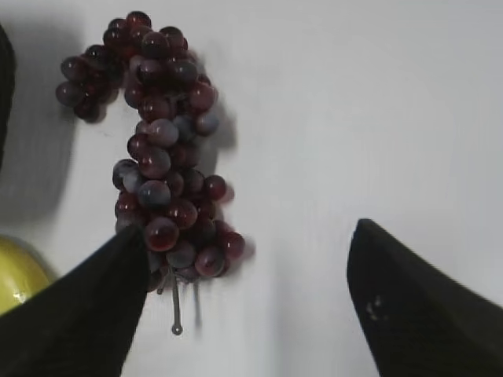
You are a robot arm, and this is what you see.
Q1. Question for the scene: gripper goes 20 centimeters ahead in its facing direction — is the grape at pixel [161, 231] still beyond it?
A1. nope

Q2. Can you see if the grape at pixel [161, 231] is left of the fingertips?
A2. yep

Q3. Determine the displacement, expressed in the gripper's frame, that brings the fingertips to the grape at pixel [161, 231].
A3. 4.8 centimeters to the left, 4.6 centimeters down and 8.6 centimeters forward

